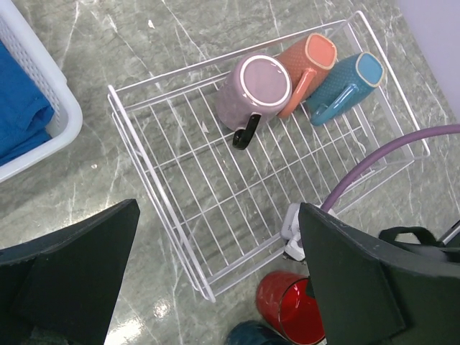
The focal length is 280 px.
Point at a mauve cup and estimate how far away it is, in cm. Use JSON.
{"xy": [256, 90], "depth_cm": 35.5}
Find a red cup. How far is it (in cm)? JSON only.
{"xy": [296, 313], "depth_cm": 43.8}
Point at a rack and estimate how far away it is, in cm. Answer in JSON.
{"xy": [221, 199], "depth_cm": 45.3}
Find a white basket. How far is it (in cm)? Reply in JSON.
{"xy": [18, 37], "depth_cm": 30.4}
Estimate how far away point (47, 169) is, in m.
0.38
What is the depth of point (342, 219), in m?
0.52
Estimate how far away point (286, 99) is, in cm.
36.6
